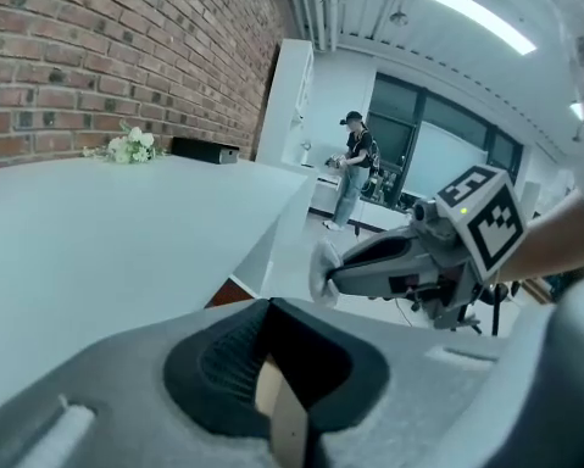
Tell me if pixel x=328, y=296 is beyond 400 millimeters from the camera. no
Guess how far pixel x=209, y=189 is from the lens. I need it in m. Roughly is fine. 0.36 meters
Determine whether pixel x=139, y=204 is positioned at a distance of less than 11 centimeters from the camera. no
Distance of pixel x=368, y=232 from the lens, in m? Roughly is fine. 2.87 meters
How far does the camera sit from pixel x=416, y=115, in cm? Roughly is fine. 241 centimeters
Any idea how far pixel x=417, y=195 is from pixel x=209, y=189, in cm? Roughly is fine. 353 centimeters
